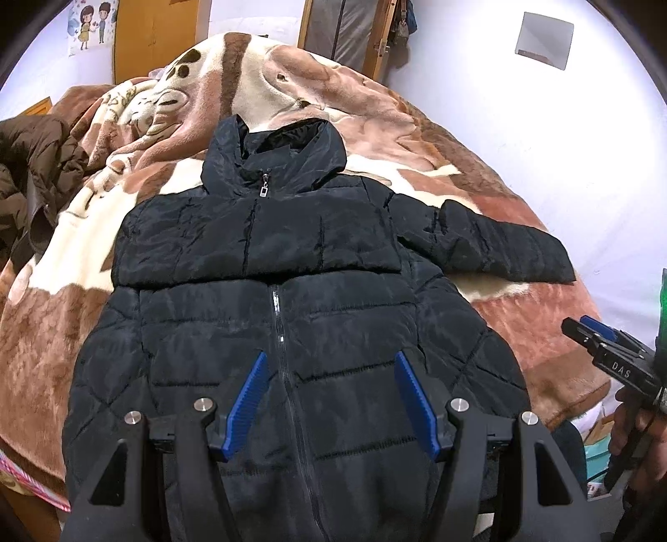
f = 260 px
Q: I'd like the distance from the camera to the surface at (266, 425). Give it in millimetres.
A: Roughly 193 millimetres from the viewpoint.
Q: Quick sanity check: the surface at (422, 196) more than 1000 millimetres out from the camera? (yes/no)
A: No
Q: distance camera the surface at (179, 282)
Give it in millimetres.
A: Roughly 268 millimetres from the viewpoint.
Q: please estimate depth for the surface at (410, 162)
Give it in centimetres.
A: Maybe 61.1 centimetres.
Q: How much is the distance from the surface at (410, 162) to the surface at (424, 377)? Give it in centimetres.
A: Close to 66.3 centimetres.
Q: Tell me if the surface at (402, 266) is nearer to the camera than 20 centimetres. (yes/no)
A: No
